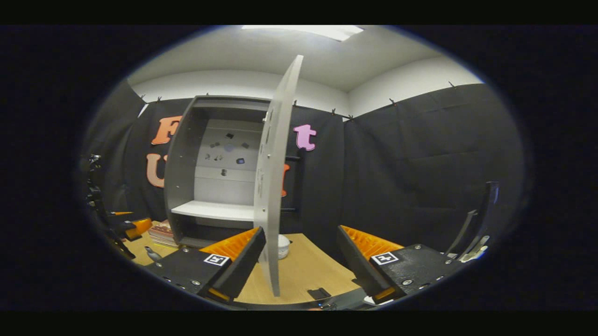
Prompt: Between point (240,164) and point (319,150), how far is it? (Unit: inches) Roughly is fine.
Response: Approximately 25 inches

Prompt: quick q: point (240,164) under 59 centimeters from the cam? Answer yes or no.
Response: No

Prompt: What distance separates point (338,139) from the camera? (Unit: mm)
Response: Approximately 1176 millimeters

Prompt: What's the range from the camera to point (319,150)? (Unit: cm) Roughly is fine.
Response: Approximately 111 centimeters

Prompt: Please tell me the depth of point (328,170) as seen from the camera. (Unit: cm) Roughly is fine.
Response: Approximately 114 centimeters

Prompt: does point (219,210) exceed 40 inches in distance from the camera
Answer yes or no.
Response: No

